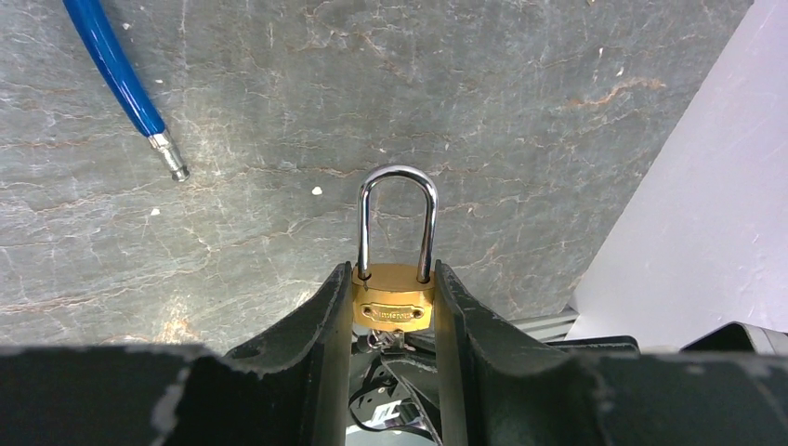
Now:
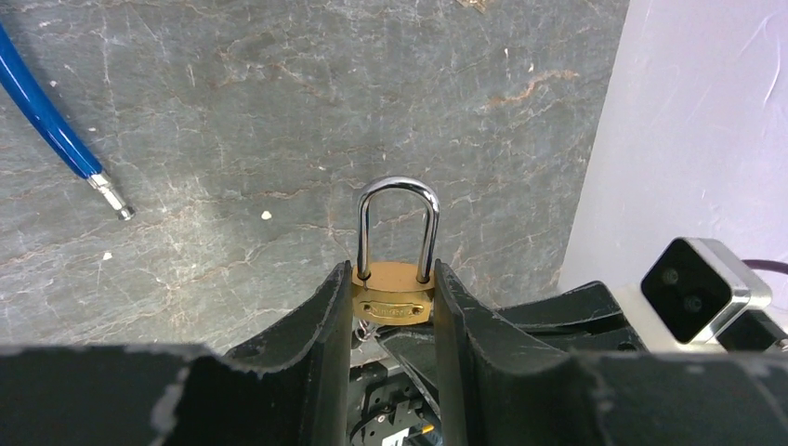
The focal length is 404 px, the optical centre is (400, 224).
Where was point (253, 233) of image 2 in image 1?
[300, 207]
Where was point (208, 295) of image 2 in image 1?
[245, 261]
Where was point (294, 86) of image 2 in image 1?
[374, 61]
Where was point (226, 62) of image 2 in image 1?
[309, 25]
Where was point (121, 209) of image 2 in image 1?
[177, 170]
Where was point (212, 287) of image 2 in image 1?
[250, 253]
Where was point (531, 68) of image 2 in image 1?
[620, 72]
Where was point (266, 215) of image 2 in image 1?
[317, 190]
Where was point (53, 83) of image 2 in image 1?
[126, 25]
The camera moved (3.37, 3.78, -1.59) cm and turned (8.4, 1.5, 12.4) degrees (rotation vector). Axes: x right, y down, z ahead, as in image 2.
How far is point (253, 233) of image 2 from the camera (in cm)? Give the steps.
Match in image 1: (300, 207)
Lens distortion: small
Without the rotation = (300, 207) rotated by (-8.4, -1.5, -12.4) degrees = (293, 289)
Parallax in y = 289 - 233 = 56 px
Pixels from centre = 289 - 224 = 65 px
Depth = (focal length * move down - pixels from centre * move ahead) / parallax = (404 * 3.78 - 65 * (-1.59)) / 56 = (1527.12 - (-103.35)) / 56 = 1630.47 / 56 = 29.1 cm
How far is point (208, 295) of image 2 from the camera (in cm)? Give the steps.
Match in image 1: (245, 261)
Lens distortion: small
Without the rotation = (245, 261) rotated by (-8.4, -1.5, -12.4) degrees = (246, 358)
Parallax in y = 358 - 295 = 63 px
Pixels from centre = 358 - 224 = 134 px
Depth = (focal length * move down - pixels from centre * move ahead) / parallax = (404 * 3.78 - 134 * (-1.59)) / 63 = (1527.12 - (-213.06)) / 63 = 1740.18 / 63 = 27.6 cm
